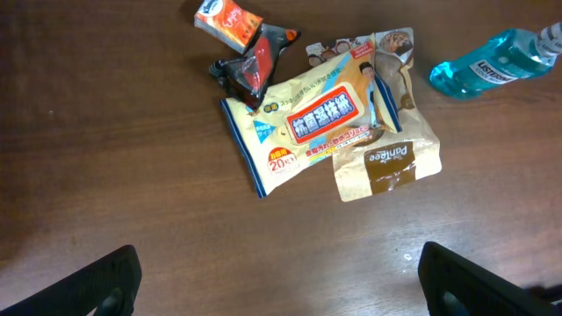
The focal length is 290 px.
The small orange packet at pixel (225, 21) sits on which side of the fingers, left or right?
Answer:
left
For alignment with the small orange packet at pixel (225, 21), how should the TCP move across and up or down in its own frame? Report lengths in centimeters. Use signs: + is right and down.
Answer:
-7.1, -7.0
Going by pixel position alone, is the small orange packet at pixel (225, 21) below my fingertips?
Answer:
no
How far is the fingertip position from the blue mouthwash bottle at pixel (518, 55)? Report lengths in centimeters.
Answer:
39.6
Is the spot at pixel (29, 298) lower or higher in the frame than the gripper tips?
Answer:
lower
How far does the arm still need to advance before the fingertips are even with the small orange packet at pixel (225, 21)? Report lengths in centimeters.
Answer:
32.6
